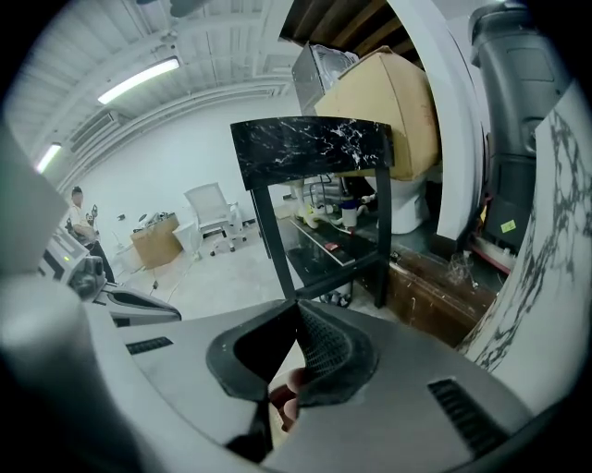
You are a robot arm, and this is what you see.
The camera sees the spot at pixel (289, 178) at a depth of 31.6 cm.
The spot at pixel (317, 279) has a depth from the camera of 49.1 cm.
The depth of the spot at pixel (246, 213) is 280.0 cm.
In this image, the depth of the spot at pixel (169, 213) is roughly 223.7 cm.
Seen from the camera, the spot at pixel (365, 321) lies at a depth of 7.0 cm.
